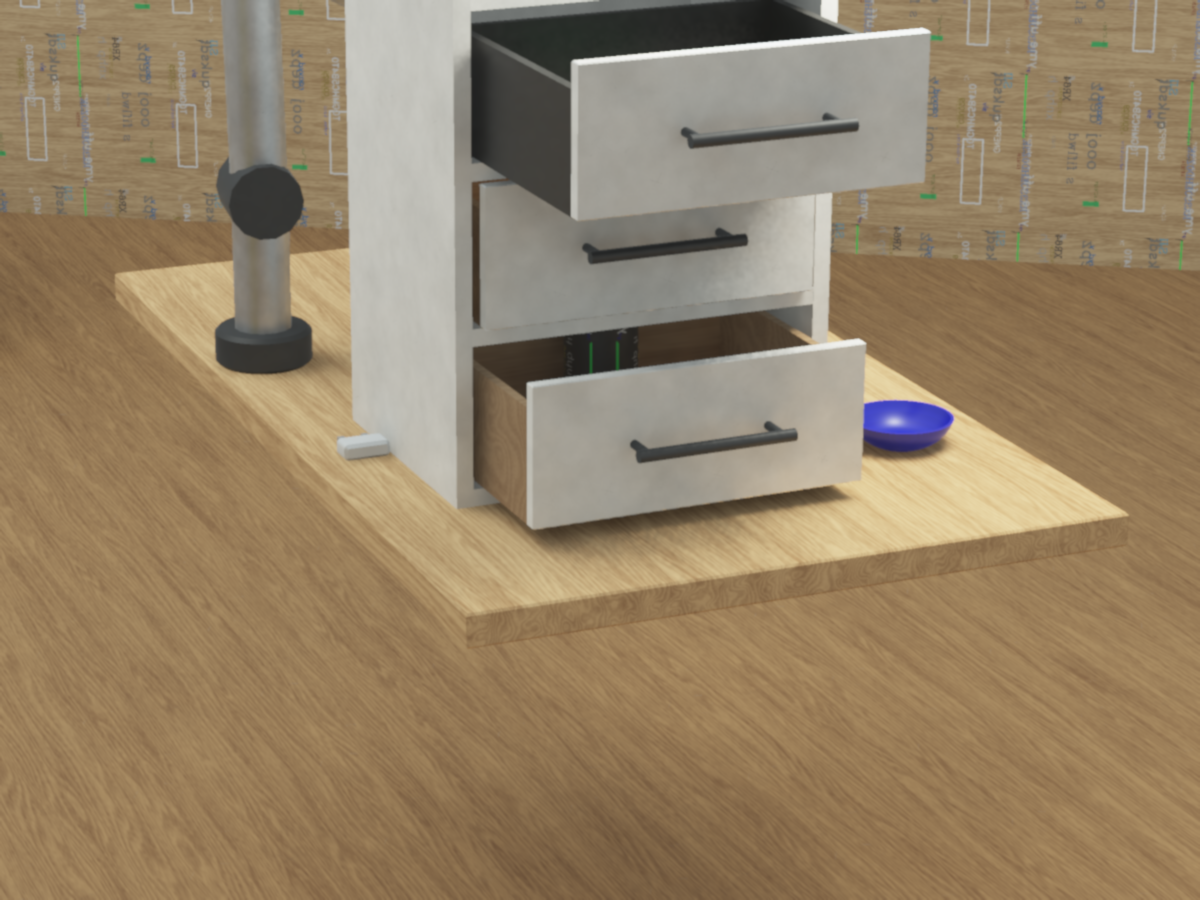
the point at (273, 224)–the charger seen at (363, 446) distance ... 1 foot
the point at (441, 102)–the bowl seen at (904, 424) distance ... 2 feet
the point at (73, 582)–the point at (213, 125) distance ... 6 feet
